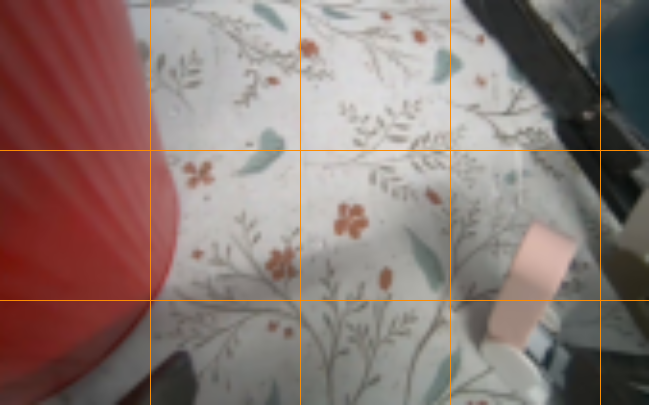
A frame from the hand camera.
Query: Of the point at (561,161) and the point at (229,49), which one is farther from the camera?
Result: the point at (561,161)
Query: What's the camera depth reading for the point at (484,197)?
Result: 0.201 m
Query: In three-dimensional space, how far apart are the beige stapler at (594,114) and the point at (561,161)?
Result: 0.034 m
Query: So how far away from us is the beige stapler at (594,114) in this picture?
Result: 0.211 m
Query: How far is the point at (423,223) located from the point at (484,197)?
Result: 0.044 m
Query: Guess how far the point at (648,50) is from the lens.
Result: 0.221 m
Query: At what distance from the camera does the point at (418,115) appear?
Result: 0.207 m
